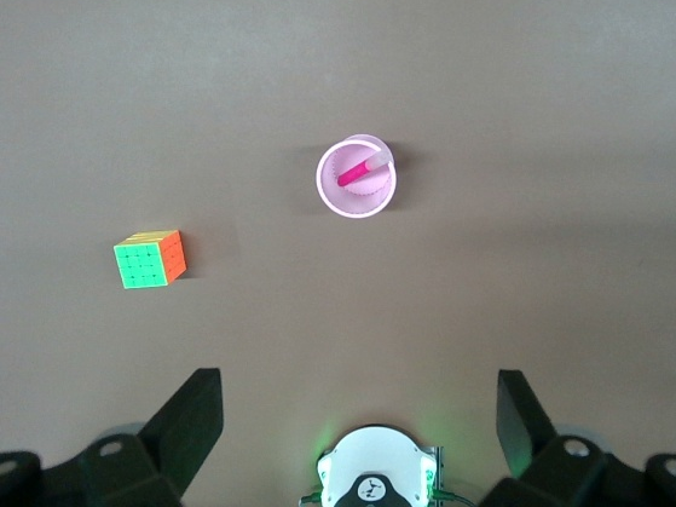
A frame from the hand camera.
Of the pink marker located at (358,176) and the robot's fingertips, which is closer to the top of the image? the pink marker located at (358,176)
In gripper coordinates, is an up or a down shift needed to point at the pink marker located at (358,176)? up
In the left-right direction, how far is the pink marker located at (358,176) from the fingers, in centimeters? left by 3
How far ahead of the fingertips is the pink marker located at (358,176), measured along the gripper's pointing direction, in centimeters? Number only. 44
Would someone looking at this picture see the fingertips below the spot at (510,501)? no
